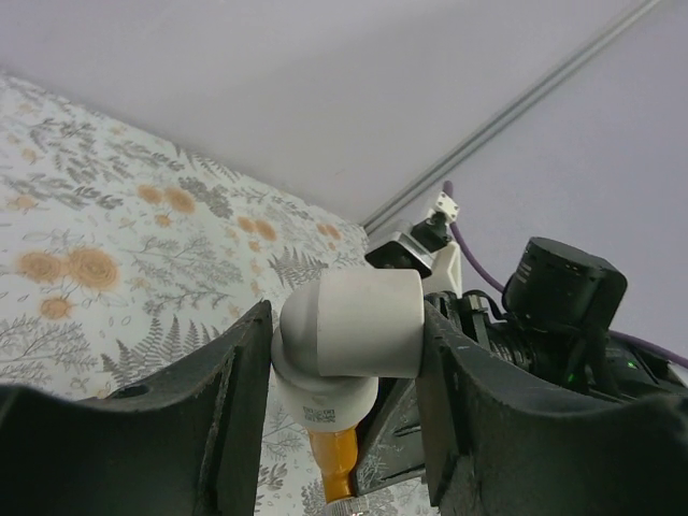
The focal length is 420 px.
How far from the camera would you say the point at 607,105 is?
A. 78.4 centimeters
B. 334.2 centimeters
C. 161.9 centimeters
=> A
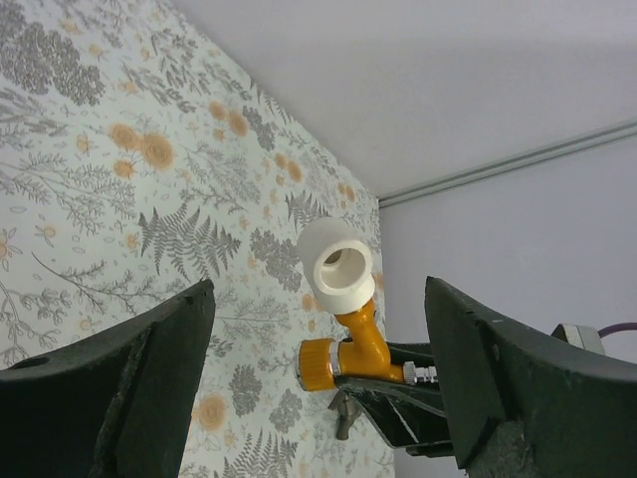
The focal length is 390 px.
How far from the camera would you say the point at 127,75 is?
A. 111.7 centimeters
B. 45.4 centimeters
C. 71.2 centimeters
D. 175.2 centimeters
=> B
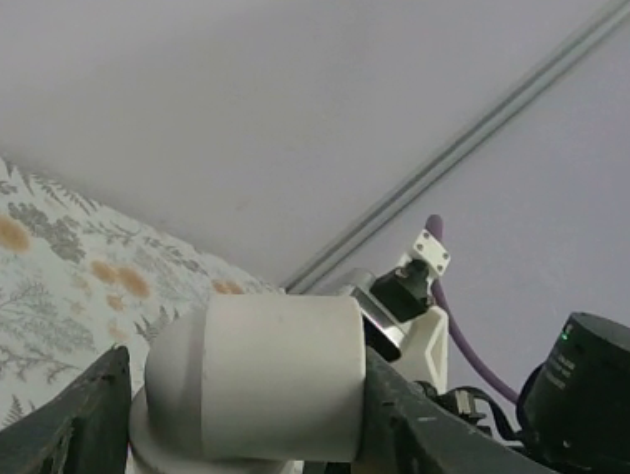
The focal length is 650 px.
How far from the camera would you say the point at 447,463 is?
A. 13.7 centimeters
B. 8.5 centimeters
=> B
